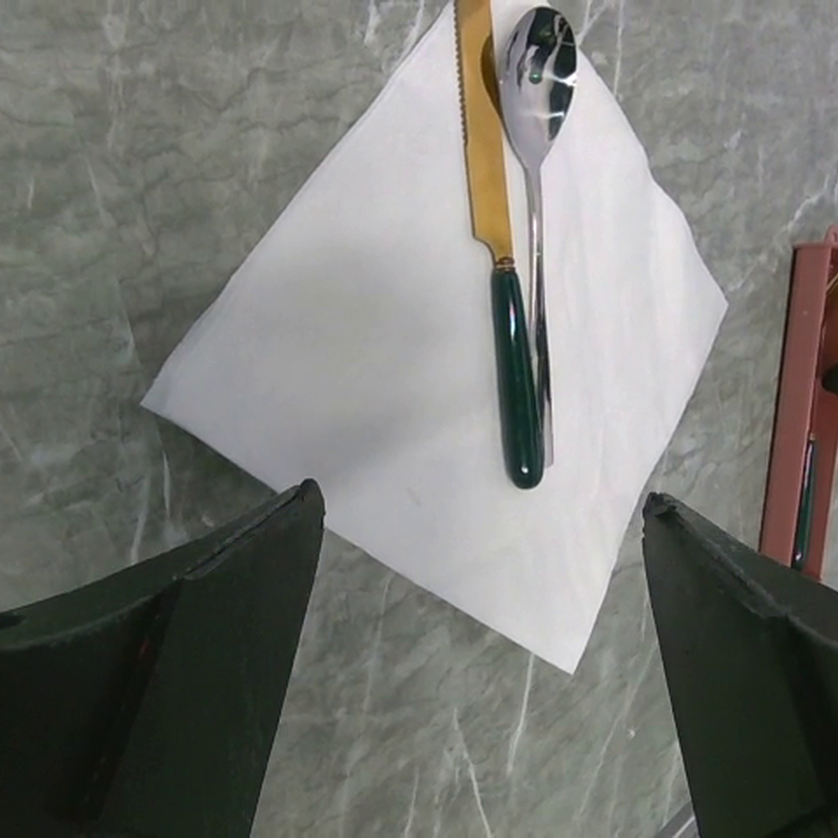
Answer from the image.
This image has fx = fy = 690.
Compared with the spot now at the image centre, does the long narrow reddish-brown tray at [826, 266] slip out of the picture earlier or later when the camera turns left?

Earlier.

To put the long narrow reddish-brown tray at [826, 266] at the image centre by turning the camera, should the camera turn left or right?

Right.

